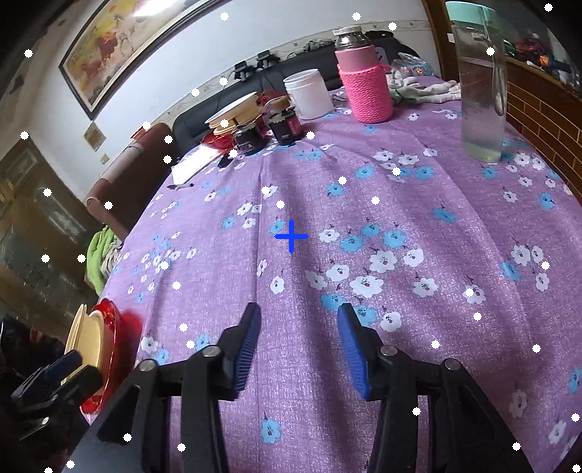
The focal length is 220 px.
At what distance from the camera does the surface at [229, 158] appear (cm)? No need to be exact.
Looking through the camera, the surface at [229, 158] is about 46 cm away.
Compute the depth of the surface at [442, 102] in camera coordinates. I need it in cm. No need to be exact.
The surface at [442, 102] is at a depth of 29 cm.
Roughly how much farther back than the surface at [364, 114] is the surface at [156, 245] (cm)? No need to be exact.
Relative to the surface at [364, 114], the surface at [156, 245] is further back by 5 cm.
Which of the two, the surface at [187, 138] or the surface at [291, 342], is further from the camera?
Looking at the surface at [187, 138] and the surface at [291, 342], the one further back is the surface at [187, 138].
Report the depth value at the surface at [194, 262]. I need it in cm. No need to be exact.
From the viewpoint of this photo, the surface at [194, 262] is 29 cm away.
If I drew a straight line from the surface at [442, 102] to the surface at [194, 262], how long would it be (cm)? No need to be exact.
The surface at [442, 102] and the surface at [194, 262] sit about 51 cm from each other.
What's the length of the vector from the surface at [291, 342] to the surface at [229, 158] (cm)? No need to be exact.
A string stretched from the surface at [291, 342] to the surface at [229, 158] would measure 44 cm.
